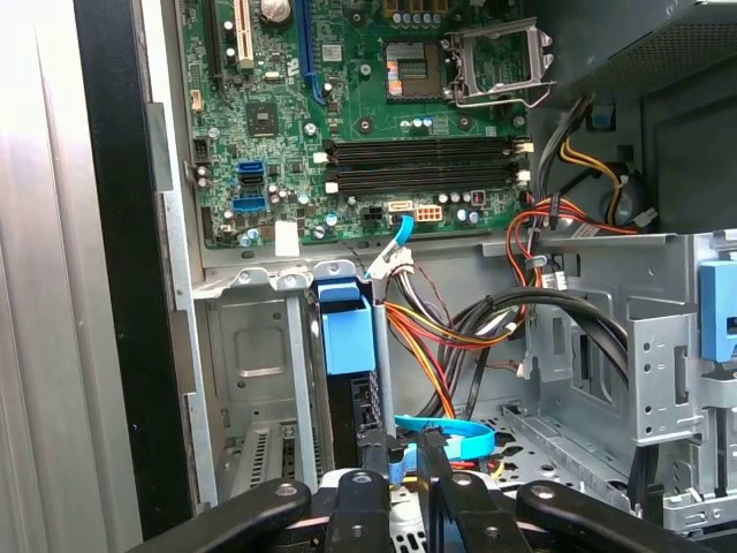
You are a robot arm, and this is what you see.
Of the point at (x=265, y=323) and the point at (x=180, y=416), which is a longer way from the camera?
the point at (x=265, y=323)
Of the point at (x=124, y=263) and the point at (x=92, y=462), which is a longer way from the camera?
the point at (x=92, y=462)
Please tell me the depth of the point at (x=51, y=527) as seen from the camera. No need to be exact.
33 centimetres
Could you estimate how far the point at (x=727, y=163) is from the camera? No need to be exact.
31 centimetres
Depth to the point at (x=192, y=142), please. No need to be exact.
31 centimetres
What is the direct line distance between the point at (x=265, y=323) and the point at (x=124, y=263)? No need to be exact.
19 centimetres
